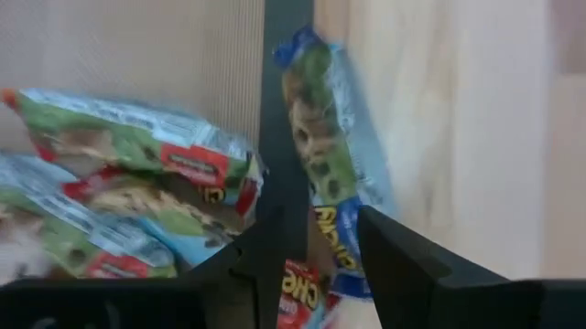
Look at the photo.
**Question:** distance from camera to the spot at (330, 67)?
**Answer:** Approx. 128 millimetres.

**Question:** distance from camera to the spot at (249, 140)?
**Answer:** Approx. 154 millimetres.

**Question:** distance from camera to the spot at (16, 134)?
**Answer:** Approx. 161 millimetres.

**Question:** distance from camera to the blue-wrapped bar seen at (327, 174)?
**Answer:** Approx. 130 millimetres.

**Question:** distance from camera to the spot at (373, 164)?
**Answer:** Approx. 137 millimetres.

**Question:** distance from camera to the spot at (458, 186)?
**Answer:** Approx. 148 millimetres.

